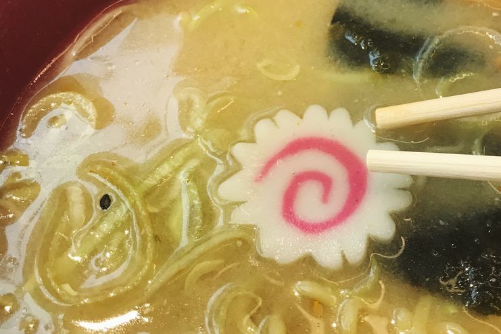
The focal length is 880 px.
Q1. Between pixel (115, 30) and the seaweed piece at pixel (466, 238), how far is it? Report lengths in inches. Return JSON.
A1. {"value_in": 4}

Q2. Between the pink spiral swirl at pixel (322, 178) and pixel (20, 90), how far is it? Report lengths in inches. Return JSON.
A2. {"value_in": 3}

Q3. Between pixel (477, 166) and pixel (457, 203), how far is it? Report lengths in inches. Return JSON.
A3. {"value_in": 1}

